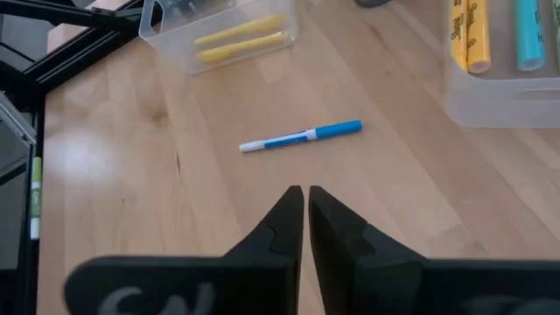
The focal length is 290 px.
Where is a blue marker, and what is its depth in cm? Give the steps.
Location: (333, 130)
Opposite edges: (240, 148), (362, 125)
Apparent span = sqrt((362 - 240)^2 + (148 - 125)^2) = 124 px
True span: about 13.6 cm
Distance from the camera = focal length * true span / apparent span = 290 * 13.6 / 124 = 31.8 cm
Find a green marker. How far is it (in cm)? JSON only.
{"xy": [36, 173], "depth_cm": 43.4}
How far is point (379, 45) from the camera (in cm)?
32.9
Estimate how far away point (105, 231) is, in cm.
35.3
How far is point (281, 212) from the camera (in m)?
0.081
